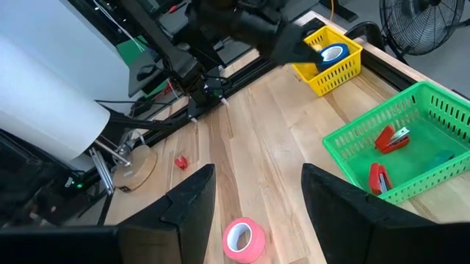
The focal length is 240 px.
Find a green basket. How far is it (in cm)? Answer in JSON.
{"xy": [400, 149], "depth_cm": 32.0}
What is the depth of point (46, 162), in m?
0.79
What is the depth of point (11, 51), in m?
0.45
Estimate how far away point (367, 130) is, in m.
0.33
